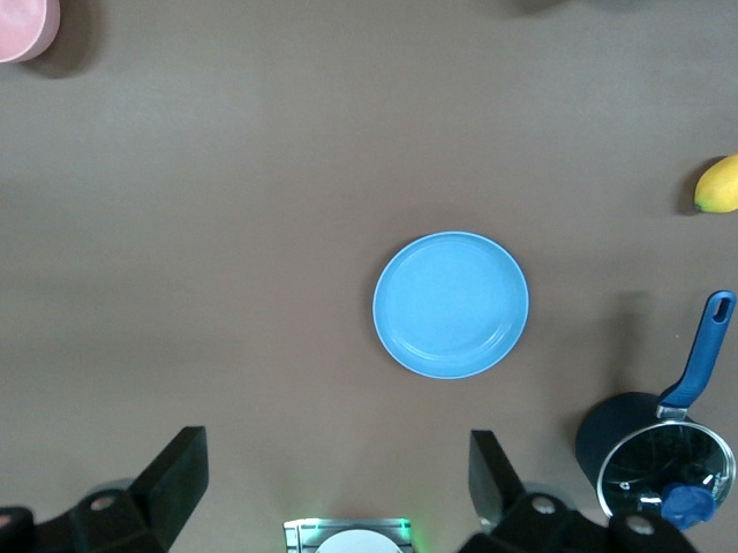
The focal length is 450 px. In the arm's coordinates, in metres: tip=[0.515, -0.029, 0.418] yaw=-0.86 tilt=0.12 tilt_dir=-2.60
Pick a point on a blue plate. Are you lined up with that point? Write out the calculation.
Blue plate: at (452, 293)
Spot straight below the gripper: (366, 248)
Offset right in the picture ≈ 0.111 m
Offset up in the picture ≈ -0.059 m
Picture right, in the arm's axes = (cos(yaw), sin(yaw)) = (cos(-0.86), sin(-0.86)) = (0.652, -0.758)
Picture up, in the arm's axes = (-sin(yaw), cos(yaw)) = (0.758, 0.652)
Move = offset right × picture right + offset up × picture up = 0.111 × (0.652, -0.758) + (-0.059) × (0.758, 0.652) = (0.028, -0.123) m
New position = tip + move = (0.515, -0.029) + (0.028, -0.123) = (0.543, -0.152) m
Length of the move = √(0.028² + (-0.123)²) = 0.126 m
Lined up (within 0.02 m)? 0.126 ≥ 0.02, so no
